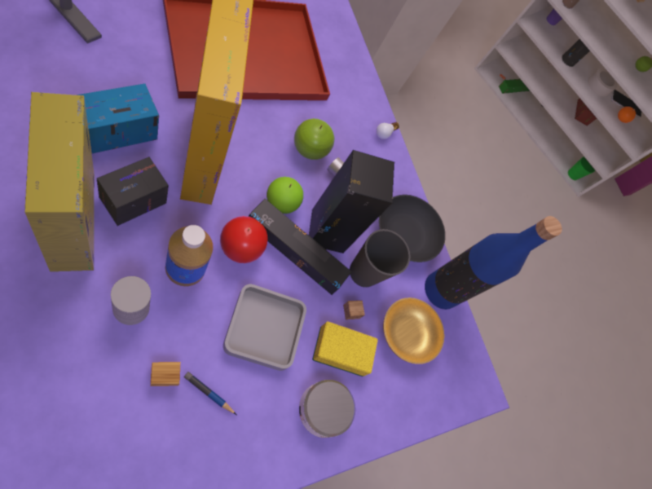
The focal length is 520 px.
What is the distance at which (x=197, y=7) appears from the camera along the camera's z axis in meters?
1.055

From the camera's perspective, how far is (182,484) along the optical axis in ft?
2.386

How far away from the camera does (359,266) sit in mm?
882

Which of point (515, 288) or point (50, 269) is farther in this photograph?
point (515, 288)

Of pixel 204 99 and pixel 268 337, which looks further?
pixel 268 337

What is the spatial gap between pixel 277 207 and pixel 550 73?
1.974 m

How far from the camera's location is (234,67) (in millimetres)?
673

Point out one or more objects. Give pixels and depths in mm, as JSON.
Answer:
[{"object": "box", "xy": [132, 191], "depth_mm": 797}, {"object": "bulb", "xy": [386, 129], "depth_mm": 1058}, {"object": "cup", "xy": [382, 256], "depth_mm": 933}]

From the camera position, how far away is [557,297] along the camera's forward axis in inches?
82.55

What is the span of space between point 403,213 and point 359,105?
25.8cm

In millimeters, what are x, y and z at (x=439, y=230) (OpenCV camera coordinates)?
(221, -28, 1012)

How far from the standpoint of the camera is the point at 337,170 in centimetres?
98.4

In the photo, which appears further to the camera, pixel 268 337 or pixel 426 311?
pixel 426 311

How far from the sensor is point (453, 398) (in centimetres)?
91.2

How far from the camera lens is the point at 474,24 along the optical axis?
8.519 ft

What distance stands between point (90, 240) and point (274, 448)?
0.407 meters

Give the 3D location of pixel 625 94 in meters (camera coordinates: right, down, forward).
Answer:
(1.287, -0.646, 2.237)

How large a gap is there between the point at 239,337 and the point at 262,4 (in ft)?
2.337
